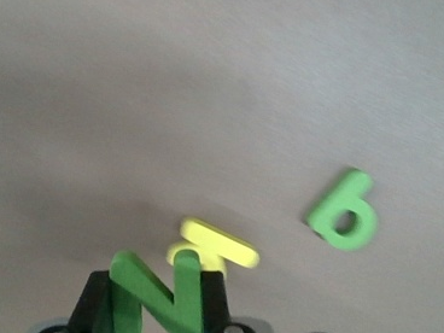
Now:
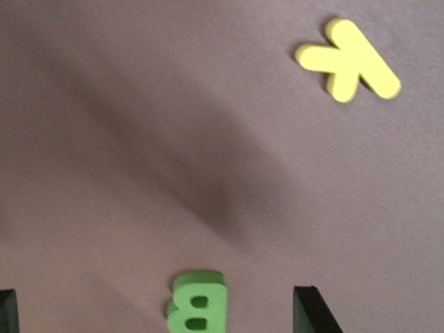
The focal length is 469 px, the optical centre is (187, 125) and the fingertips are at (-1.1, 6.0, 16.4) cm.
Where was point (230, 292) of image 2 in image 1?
out of view
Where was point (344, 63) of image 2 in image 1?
[204, 253]
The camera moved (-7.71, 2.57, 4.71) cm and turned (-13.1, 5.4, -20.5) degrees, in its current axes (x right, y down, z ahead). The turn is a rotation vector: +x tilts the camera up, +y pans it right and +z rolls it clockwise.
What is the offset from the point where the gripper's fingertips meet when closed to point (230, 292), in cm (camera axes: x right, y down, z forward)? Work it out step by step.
Match in image 1: out of view, so can't triangulate
Estimated depth ≈ 20.0 cm
Right of the camera = (x − centre x) × depth / focal length = (230 − 187) × 20.0 / 469 = 1.8 cm
Down from the camera = (y − centre y) × depth / focal length = (292 − 125) × 20.0 / 469 = 7.1 cm
From the fingertips = (right, down, depth) − fingertips = (1.8, 7.1, 20.0) − (-1.1, 6.0, 16.4) = (2.9, 1.1, 3.6) cm
Between the fingers? no
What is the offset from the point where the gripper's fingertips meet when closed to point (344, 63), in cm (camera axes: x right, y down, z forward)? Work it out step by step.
Match in image 1: (204, 253)
Lens distortion: small
With the camera's turn undone = (204, 253) rotated by (13.1, -5.4, 20.5) degrees = (135, 135)
Parallax in x = 135 − 344 = -209 px
Pixels from centre = 135 − 187 = -52 px
Depth = (focal length × move right − pixels from centre × move ahead) / parallax = (469 × (-7.71) − (-52) × 4.71) / (-209) = (-3615.99 − (-244.92)) / (-209) = -3371.07 / (-209) = 16.1 cm
Right of the camera = (x − centre x) × depth / focal length = (344 − 187) × 16.1 / 469 = 5.4 cm
Down from the camera = (y − centre y) × depth / focal length = (63 − 125) × 16.1 / 469 = -2.1 cm
From the fingertips = (right, down, depth) − fingertips = (5.4, -2.1, 16.1) − (-1.1, 6.0, 16.4) = (6.5, -8.1, -0.3) cm
Between the fingers? no
